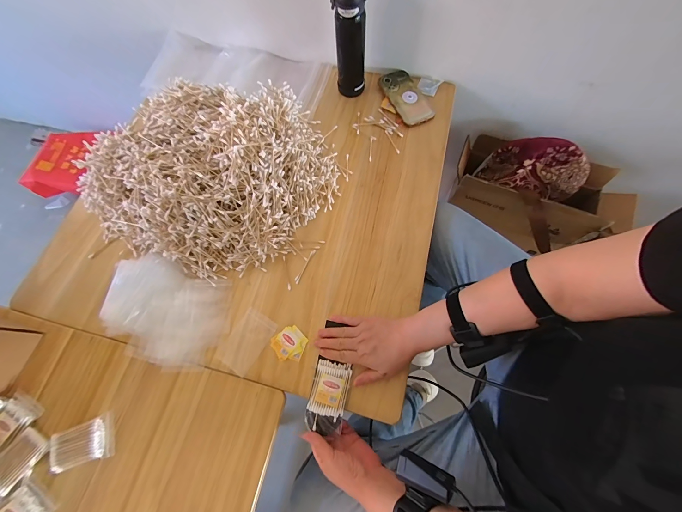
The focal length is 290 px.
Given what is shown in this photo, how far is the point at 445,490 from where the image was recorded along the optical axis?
0.343 m

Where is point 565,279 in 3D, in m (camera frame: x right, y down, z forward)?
(0.250, 0.027, 0.319)

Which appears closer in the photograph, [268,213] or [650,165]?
[268,213]

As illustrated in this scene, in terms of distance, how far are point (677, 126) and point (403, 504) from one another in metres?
1.003

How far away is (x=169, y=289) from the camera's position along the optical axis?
52.7 cm

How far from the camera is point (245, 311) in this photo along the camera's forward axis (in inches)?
20.99

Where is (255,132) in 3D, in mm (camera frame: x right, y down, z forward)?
(-153, -220, 510)

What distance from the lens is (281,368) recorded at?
1.626ft

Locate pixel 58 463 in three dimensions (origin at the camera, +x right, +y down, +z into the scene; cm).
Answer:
(-43.8, 32.2, 44.4)

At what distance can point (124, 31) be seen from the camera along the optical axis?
89.5cm

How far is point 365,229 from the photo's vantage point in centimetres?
58.1

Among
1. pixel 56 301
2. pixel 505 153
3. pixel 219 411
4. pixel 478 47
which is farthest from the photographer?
pixel 505 153

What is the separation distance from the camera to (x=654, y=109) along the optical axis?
26.10 inches

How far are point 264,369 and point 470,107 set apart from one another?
2.619 feet

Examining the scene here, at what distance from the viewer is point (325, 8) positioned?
0.633 meters

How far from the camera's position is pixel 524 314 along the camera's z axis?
36.4 centimetres

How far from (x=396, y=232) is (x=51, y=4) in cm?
121.6

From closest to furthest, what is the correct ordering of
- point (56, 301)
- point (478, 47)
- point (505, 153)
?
point (56, 301), point (478, 47), point (505, 153)

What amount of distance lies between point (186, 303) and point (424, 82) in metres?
0.725

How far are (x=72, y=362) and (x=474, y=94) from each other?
1043 mm

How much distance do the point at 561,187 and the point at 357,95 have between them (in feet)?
1.971

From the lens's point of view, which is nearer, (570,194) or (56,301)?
(56,301)

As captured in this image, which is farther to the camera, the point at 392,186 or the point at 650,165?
the point at 650,165
